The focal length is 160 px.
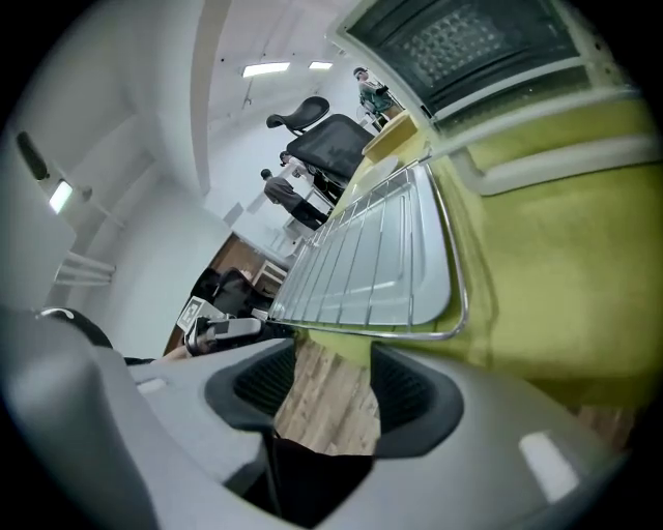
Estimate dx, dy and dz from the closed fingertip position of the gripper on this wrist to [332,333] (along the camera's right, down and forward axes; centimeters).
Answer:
(0.6, 2.6, 6.5)

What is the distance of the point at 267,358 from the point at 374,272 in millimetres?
128

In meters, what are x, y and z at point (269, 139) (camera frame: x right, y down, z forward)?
(-1.357, -2.708, 2.699)

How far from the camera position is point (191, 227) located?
1.934 metres

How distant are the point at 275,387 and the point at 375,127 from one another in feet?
18.639

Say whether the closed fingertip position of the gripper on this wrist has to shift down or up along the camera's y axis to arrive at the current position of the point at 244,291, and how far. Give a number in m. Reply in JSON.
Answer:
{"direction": "down", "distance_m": 0.194}

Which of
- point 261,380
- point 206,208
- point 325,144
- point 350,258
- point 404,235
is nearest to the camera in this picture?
point 261,380

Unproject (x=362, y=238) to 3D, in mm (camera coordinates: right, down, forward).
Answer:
(42, -38, 221)

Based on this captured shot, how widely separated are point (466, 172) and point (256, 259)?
2.811 meters

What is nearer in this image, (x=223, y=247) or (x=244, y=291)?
(x=244, y=291)

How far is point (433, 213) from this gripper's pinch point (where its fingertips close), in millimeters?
133

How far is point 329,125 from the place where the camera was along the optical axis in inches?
23.94

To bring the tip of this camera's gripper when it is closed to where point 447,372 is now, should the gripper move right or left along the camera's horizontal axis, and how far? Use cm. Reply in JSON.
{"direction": "right", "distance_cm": 5.3}

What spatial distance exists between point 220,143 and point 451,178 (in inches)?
146.08

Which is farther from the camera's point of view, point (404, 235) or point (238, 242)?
point (238, 242)

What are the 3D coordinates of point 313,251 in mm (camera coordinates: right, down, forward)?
(-45, -32, 354)

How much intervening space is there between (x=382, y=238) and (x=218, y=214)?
9.184ft

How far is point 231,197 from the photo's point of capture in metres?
2.245

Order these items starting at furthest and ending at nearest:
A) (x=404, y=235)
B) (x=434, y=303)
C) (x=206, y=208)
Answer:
(x=206, y=208), (x=404, y=235), (x=434, y=303)

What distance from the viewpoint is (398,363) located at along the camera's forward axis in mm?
66

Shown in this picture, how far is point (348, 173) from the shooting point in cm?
53.1

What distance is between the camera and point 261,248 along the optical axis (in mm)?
2481

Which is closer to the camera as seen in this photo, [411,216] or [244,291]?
[411,216]

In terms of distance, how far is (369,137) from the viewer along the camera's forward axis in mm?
665

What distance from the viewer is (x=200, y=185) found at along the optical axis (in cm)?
167.8

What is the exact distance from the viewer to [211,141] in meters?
2.017

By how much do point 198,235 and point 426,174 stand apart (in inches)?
114.73
